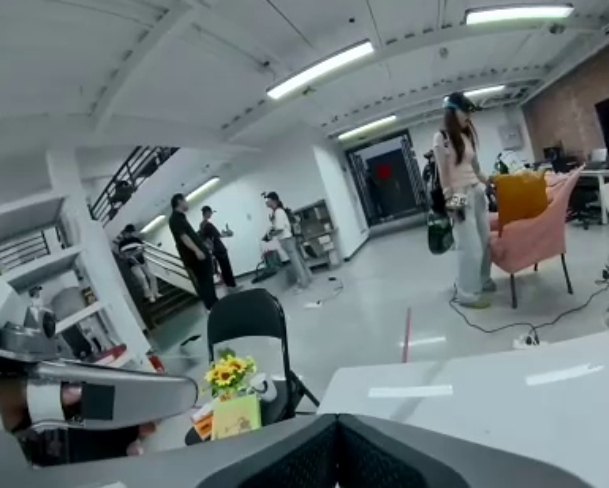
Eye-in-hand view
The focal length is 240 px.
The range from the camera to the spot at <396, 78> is 3.63 m.
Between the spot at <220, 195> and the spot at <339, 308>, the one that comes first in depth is the spot at <339, 308>.
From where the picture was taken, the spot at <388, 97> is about 4.36 m away.
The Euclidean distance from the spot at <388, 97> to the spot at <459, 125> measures 3.57 m.
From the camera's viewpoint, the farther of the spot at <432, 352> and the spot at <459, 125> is the spot at <459, 125>.
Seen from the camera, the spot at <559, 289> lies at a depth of 1.20 m.
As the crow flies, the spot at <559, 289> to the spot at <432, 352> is 1.22 m.
